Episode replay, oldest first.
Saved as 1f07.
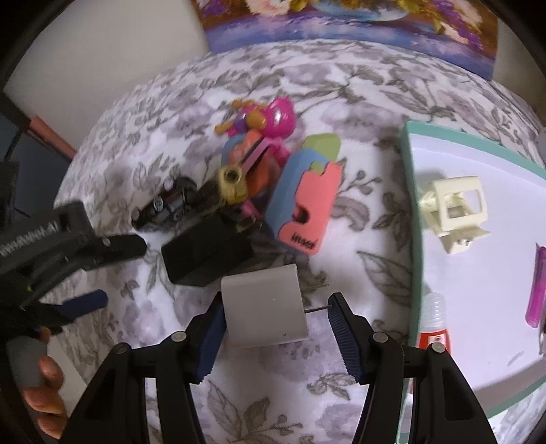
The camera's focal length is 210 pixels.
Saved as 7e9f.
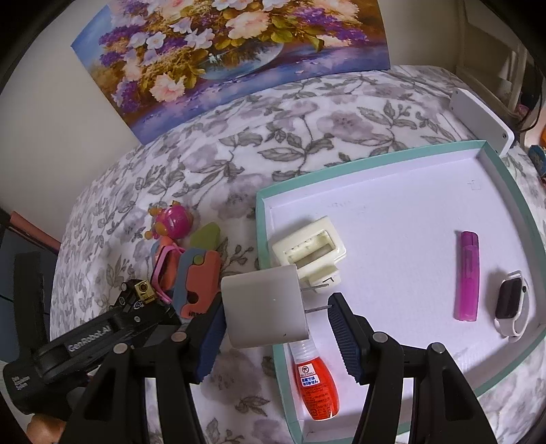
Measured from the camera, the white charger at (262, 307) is 3.9in away.
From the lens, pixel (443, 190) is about 6.4in away.
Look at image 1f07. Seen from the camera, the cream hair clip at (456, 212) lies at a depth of 4.1in.
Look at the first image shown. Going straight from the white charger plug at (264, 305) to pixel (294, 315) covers 0.6in.
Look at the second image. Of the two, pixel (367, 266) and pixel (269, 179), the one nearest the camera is pixel (367, 266).
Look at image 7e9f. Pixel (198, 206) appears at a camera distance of 10.0in.
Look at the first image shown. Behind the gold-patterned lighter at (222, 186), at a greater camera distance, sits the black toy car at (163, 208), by 2.2in.
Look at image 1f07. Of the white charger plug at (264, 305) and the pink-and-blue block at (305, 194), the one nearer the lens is the white charger plug.
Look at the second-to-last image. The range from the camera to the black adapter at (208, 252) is 4.7in.
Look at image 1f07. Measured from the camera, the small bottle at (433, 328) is 3.6in away.
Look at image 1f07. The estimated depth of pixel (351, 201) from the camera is 5.8in.
